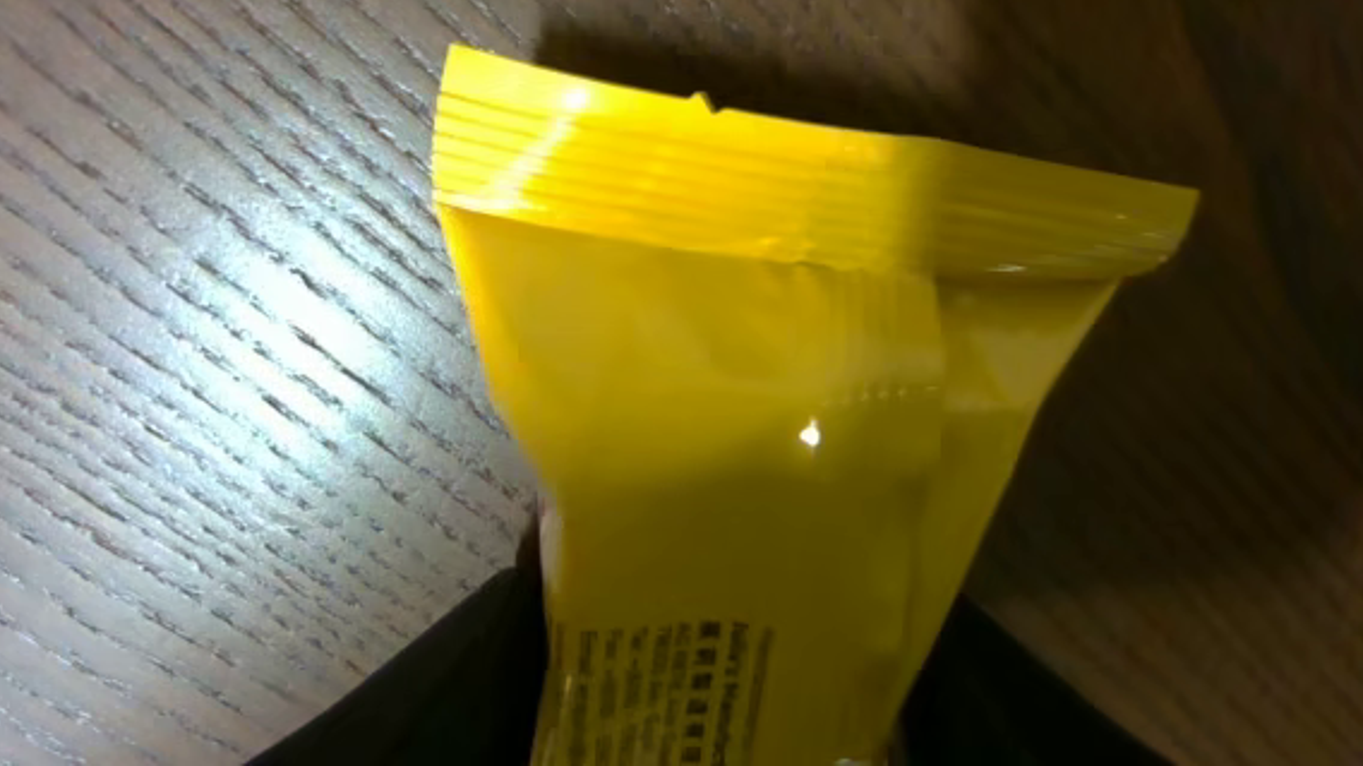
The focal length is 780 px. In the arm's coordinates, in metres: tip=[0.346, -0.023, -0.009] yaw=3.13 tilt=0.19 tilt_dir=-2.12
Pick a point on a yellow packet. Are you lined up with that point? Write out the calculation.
Yellow packet: pixel (788, 298)
Going straight down, the gripper lands at: (708, 610)
Error right in the image ≈ 0.008 m
Error up in the image ≈ 0.040 m
Image right, in the arm's axes = (cos(yaw), sin(yaw)) = (cos(3.13), sin(3.13)) = (-1.000, 0.012)
Image up, in the arm's axes = (-sin(yaw), cos(yaw)) = (-0.012, -1.000)
Move = error right · image right + error up · image up = 0.008 · (-1.000, 0.012) + 0.040 · (-0.012, -1.000) = (-0.008, -0.040) m
Target = tip + move = (0.346, -0.023) + (-0.008, -0.040) = (0.338, -0.063) m
Length of the move = √((-0.008)² + (-0.040)²) = 0.041 m
Lined up (within 0.02 m)? 0.041 ≥ 0.02, so no
